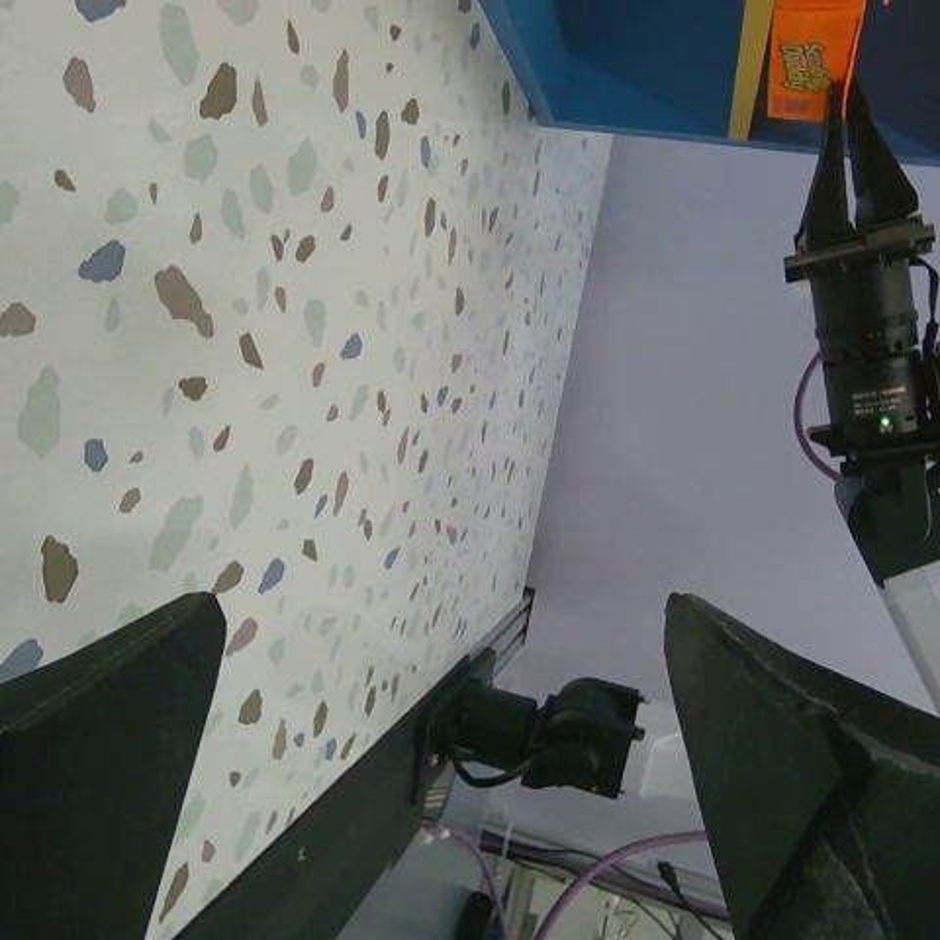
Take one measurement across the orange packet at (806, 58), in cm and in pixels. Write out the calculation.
Physical span ≈ 4.2 cm
Edges: (769, 56), (853, 62)
Span in pixels = √((853 − 769)² + (62 − 56)²) = 84 px
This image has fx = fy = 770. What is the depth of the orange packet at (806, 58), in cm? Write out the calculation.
Distance = focal length × physical span ÷ span in pixels = 770 × 4.2 ÷ 84 = 38.5 cm
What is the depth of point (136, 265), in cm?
19.8
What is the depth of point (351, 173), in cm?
29.6
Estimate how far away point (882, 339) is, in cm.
43.9
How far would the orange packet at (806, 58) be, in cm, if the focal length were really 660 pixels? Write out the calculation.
Distance = focal length × physical span ÷ span in pixels = 660 × 4.2 ÷ 84 = 33.0 cm
